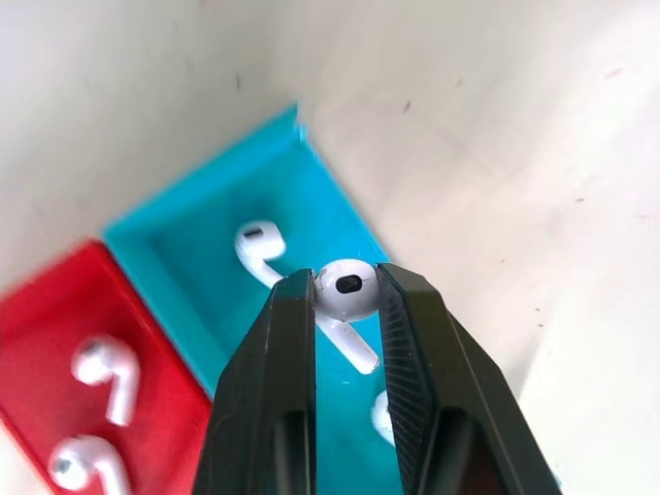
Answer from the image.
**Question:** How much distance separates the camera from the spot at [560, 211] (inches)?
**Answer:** 6.9in

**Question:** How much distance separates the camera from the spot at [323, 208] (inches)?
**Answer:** 6.3in

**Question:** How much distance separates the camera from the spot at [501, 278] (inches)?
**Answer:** 6.9in

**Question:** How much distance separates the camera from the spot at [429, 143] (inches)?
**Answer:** 6.9in

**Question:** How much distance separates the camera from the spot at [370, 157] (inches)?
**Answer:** 6.8in

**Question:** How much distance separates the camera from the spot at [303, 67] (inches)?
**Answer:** 6.7in

